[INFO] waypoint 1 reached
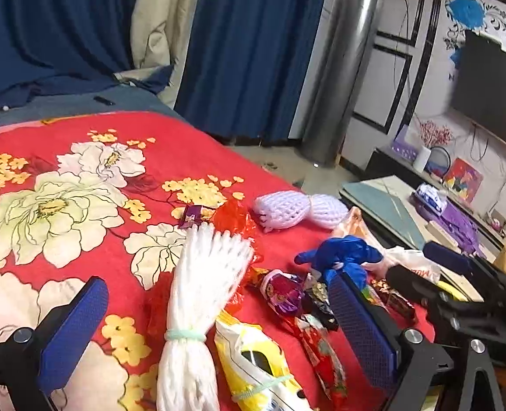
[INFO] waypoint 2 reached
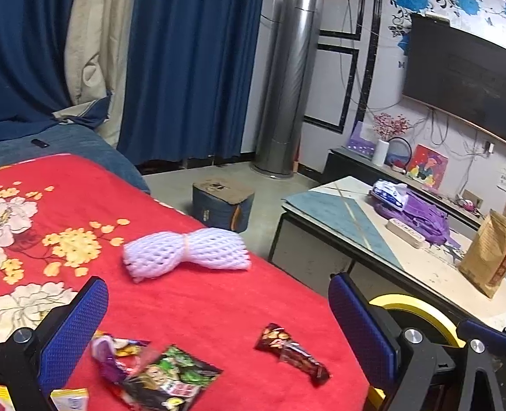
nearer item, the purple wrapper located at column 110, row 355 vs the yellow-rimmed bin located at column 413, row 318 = The purple wrapper
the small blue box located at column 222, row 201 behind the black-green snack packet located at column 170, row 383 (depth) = 1.163 m
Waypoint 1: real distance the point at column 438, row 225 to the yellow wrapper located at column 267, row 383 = 1.091 m
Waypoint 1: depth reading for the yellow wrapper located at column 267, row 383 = 0.144 m
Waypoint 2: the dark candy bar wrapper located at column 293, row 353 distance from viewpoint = 0.215 m
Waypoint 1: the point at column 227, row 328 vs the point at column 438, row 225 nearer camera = The point at column 227, row 328
